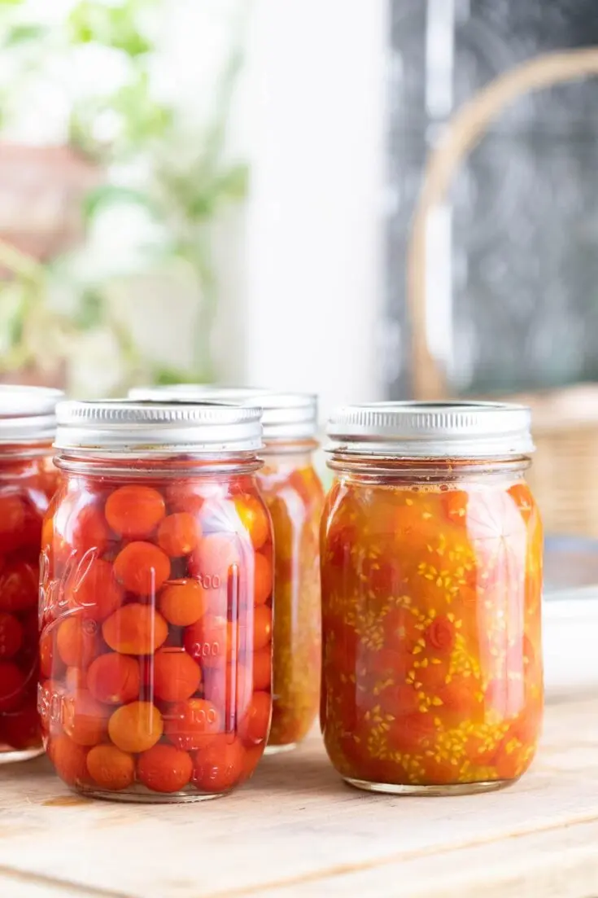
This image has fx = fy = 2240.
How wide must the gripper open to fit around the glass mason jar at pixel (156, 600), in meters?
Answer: Approximately 0.079 meters.
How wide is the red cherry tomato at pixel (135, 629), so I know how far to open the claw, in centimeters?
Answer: I'd say 2.2 centimeters.
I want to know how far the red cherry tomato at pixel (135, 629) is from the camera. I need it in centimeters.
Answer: It's about 76.0 centimeters away.
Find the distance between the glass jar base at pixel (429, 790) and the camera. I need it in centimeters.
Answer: Estimated at 78.4 centimeters.
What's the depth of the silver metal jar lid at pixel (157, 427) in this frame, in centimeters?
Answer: It's roughly 76.4 centimeters from the lens.
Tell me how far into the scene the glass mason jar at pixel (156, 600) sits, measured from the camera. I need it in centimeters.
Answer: 75.8 centimeters.
